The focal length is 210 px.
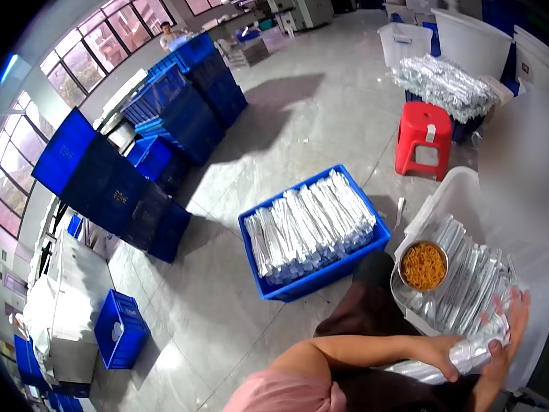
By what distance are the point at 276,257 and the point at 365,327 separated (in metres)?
0.46

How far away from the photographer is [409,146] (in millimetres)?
825

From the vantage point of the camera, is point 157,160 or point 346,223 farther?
point 157,160

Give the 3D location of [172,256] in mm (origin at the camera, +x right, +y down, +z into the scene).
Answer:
(-691, 325, 1266)

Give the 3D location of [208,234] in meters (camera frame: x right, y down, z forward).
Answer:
(-0.411, 0.172, 1.265)

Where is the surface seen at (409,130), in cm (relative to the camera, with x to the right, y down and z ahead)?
(60.6, -36.1, 78.1)

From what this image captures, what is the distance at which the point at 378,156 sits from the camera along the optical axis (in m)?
1.11

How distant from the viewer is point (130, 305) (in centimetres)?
117.1

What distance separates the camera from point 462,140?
2.808 feet

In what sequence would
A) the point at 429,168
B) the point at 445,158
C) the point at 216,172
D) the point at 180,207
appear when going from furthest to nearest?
the point at 216,172, the point at 180,207, the point at 429,168, the point at 445,158

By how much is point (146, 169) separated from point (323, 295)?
4.956 feet

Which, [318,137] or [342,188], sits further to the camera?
[318,137]

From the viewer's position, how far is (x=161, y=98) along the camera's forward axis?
118.8cm

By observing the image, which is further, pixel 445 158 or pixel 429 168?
pixel 429 168

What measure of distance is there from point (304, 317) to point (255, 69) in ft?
9.24

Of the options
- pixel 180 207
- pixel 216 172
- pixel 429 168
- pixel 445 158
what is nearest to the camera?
pixel 445 158

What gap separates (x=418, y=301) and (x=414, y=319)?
0.08 m

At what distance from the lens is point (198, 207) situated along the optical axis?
1.44 m

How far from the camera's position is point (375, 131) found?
3.879 feet

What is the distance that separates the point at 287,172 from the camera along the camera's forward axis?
4.208 ft

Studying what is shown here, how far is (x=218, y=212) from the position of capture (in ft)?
4.41

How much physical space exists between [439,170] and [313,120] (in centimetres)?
94.3

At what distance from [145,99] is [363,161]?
1.48m
